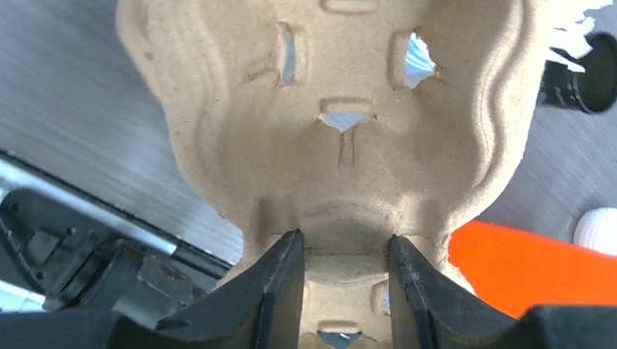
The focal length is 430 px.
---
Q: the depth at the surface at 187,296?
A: Depth: 28.1 centimetres.
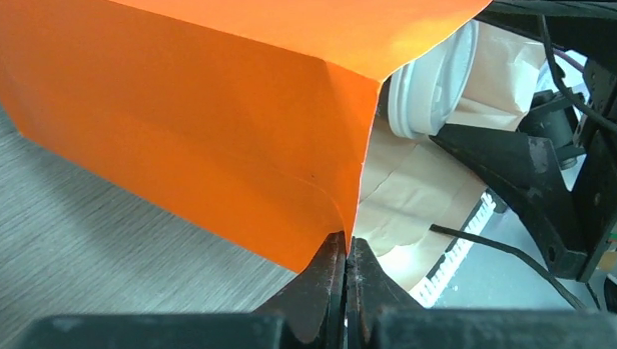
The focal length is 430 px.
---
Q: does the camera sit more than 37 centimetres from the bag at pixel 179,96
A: No
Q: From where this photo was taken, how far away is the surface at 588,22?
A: Close to 16.2 centimetres.
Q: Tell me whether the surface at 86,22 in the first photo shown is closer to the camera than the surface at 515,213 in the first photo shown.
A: Yes
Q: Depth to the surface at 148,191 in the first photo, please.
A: Its depth is about 39.1 centimetres.
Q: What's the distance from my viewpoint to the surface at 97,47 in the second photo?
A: Around 17.1 centimetres.
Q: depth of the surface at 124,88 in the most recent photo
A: Depth: 17.5 centimetres.
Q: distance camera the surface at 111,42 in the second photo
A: Its depth is about 16.2 centimetres.
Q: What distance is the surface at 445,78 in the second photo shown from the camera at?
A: 23.7 centimetres.
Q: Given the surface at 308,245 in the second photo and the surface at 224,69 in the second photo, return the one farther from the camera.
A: That's the surface at 308,245 in the second photo.
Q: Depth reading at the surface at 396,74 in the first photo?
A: Around 15.0 centimetres.
